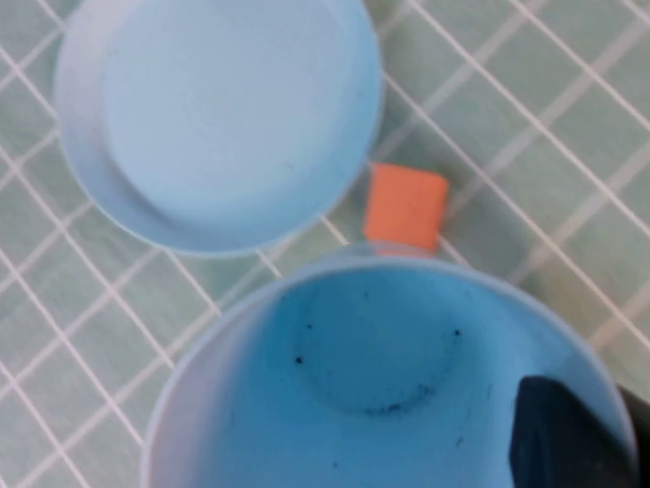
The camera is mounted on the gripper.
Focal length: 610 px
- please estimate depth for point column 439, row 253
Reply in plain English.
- The range from the camera to point column 439, row 253 is 35.3 centimetres.
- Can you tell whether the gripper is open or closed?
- No, too little of it is visible.
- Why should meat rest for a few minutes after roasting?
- Resting helps the meat hold on to its juices when it is cut.
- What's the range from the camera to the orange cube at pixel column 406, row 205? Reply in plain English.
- The orange cube at pixel column 406, row 205 appears at a camera distance of 32.2 centimetres.
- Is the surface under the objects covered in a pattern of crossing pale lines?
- Yes, it is.
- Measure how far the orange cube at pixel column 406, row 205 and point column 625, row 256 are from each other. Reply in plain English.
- A straight line from the orange cube at pixel column 406, row 205 to point column 625, row 256 would be 12.5 centimetres long.
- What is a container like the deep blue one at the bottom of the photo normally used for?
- Holding things, such as drinks.
